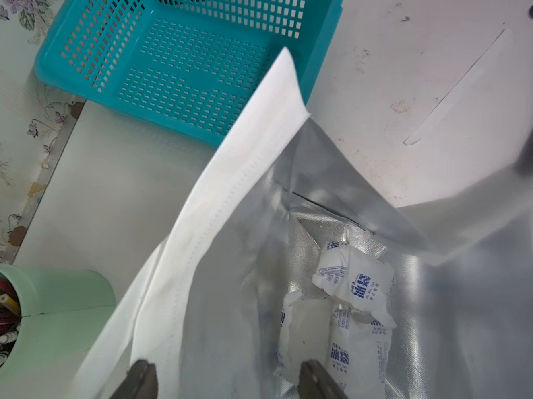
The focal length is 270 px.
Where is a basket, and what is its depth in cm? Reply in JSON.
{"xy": [168, 51], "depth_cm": 45.9}
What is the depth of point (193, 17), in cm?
46.1
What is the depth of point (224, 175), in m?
0.109
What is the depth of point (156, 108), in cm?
44.0
